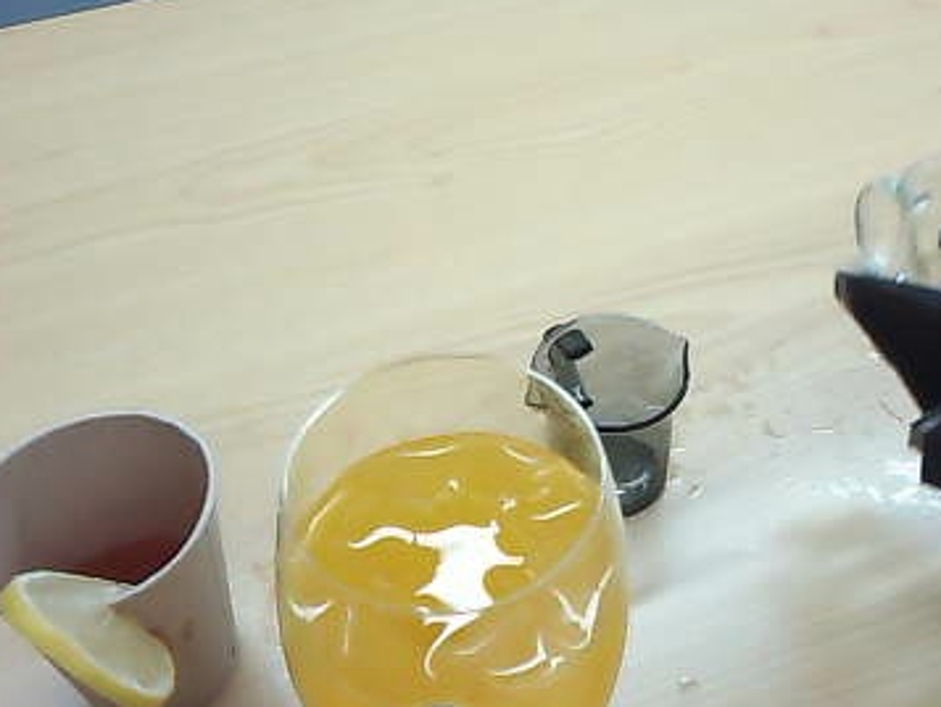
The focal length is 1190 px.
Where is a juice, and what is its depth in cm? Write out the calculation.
Pixel: (449, 581)
Opposite edges: (280, 627), (624, 600)
Size in pixels = sqrt((624 - 280)^2 + (627 - 600)^2) = 345 px
Real size: about 7.1 cm
Depth = focal length * real size / size in pixels = 1190 * 7.1 / 345 = 24.5 cm
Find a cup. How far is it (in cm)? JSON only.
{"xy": [104, 497], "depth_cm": 40.1}
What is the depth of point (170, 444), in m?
0.39
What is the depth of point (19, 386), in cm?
51.3
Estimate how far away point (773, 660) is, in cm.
42.9
